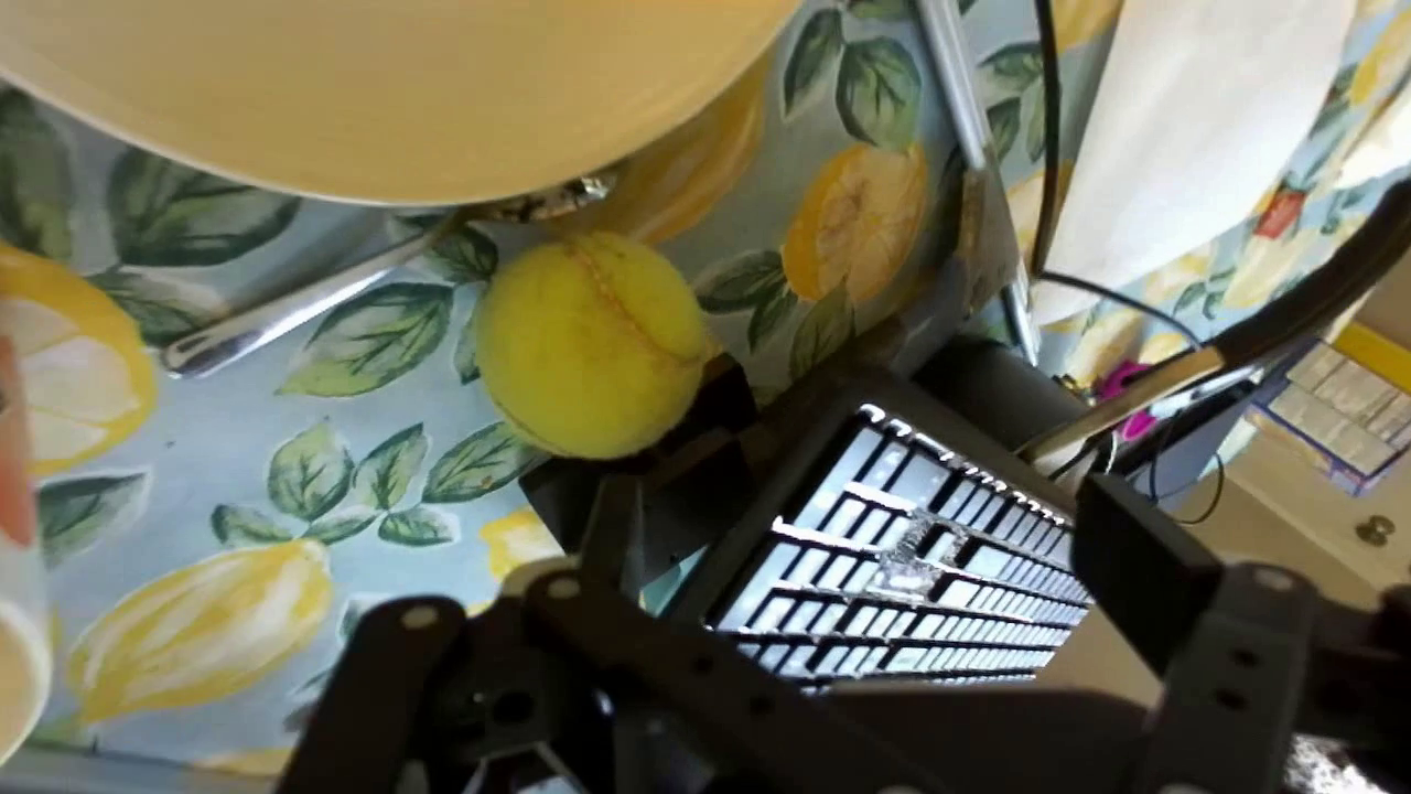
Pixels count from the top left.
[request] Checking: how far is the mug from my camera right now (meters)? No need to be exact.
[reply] 0.12
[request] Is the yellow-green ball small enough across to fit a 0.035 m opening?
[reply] No
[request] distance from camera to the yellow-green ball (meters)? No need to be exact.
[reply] 0.20
